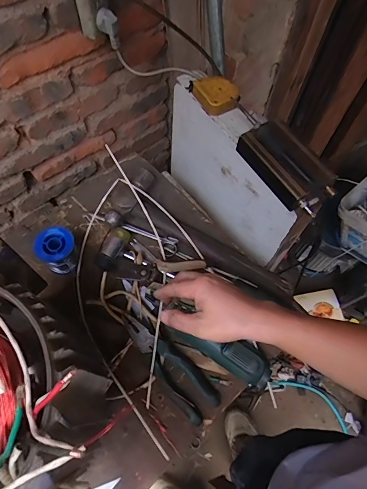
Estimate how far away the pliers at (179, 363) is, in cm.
54.3
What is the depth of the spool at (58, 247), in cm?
60.2
